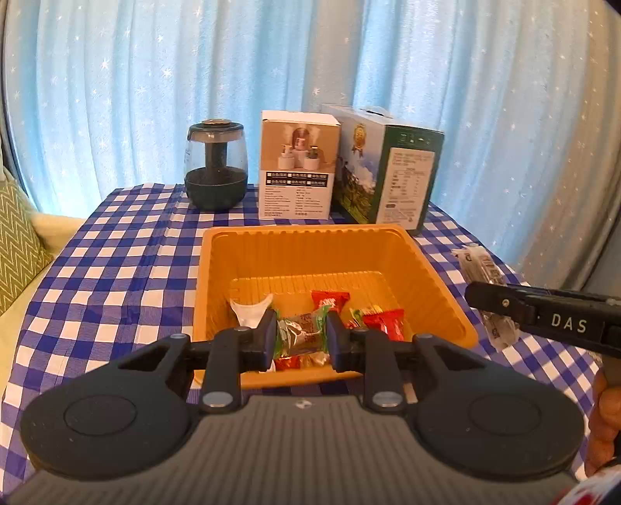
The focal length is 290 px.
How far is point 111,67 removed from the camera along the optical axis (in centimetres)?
60.5

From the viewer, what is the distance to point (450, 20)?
1.649 ft

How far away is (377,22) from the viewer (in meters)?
0.583

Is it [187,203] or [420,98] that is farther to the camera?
[420,98]

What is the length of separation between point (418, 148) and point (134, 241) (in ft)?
1.620

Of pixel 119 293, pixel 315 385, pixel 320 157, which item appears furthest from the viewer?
pixel 320 157

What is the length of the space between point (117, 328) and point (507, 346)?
38.4 cm

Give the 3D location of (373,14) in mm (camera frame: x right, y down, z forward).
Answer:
(187, -613, 571)

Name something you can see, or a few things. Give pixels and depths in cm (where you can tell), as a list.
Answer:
- green carton (385, 171): 43.7 cm
- dark glass jar (216, 168)
- white box (296, 162): 48.7 cm
- orange plastic tray (217, 279): 31.4 cm
- green-and-silver wrapped candy (299, 329)
- white wrapper (250, 310): 31.1 cm

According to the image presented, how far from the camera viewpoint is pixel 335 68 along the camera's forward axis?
1.902ft

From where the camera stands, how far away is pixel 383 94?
681 mm

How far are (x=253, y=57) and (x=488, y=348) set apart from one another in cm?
80.8

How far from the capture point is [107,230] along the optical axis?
44.3cm

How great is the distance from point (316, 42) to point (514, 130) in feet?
2.103

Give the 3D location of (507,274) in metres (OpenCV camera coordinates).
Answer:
(0.390, 0.054, 0.451)

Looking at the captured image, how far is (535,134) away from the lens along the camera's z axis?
25.69 inches

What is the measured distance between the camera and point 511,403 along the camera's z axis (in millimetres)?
48

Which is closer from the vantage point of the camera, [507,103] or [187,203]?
[187,203]
